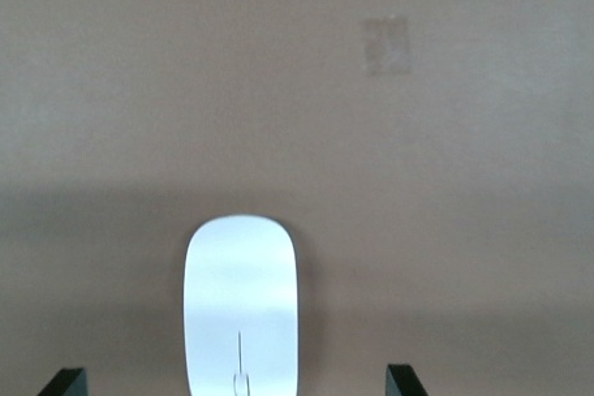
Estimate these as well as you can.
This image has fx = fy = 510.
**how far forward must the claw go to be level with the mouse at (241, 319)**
The mouse at (241, 319) is 0.107 m ahead.

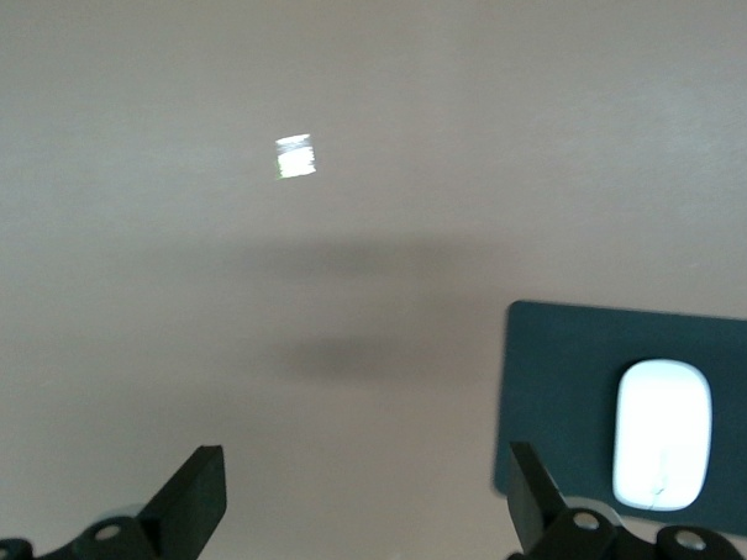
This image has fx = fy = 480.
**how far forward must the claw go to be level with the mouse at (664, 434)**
The mouse at (664, 434) is 0.169 m ahead.

